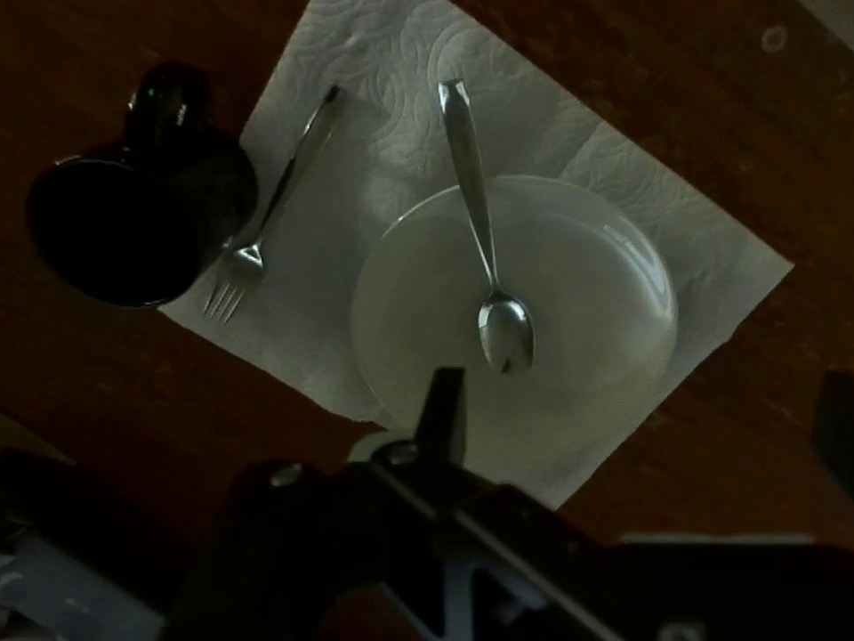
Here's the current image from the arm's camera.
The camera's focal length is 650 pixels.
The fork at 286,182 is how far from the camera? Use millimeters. Around 408 millimeters
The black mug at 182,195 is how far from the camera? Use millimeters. Around 320 millimeters
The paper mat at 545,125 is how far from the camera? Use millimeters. Around 400 millimeters
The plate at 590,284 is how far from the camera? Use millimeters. Around 433 millimeters
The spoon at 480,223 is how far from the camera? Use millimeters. Around 399 millimeters
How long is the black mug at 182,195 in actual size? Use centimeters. Around 11.8 centimeters
